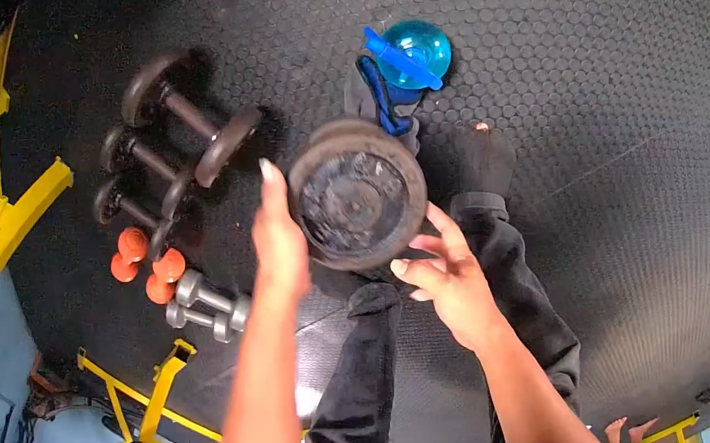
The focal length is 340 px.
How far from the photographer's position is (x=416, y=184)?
315mm

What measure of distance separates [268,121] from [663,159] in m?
0.730

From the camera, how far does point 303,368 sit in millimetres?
1080

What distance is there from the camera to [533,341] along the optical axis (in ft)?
1.151

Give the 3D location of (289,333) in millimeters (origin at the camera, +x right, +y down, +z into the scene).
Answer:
(-62, 101, 294)

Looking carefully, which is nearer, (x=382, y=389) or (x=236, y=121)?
(x=236, y=121)

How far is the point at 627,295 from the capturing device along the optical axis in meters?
0.660

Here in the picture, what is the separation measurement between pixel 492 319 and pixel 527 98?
0.364 meters

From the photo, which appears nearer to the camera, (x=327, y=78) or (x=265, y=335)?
(x=265, y=335)

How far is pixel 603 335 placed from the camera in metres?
0.791

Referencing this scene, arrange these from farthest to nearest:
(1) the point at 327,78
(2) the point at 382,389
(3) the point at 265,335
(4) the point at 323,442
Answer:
(2) the point at 382,389
(1) the point at 327,78
(4) the point at 323,442
(3) the point at 265,335

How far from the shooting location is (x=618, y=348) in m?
0.830

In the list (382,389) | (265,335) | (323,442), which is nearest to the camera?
(265,335)

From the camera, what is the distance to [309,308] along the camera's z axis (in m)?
0.859

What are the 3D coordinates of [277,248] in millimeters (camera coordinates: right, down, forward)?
(-69, 23, 292)

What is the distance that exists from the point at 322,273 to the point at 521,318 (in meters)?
0.482

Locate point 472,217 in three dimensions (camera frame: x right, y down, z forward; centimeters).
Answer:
(19.8, -0.8, 54.9)

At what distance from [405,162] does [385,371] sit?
0.418 metres

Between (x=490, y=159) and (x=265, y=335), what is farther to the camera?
(x=490, y=159)

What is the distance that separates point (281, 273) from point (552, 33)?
476 mm

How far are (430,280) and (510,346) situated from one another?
0.093 meters

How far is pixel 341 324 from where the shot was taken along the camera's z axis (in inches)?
33.69

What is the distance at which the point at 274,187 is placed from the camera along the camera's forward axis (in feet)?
0.967
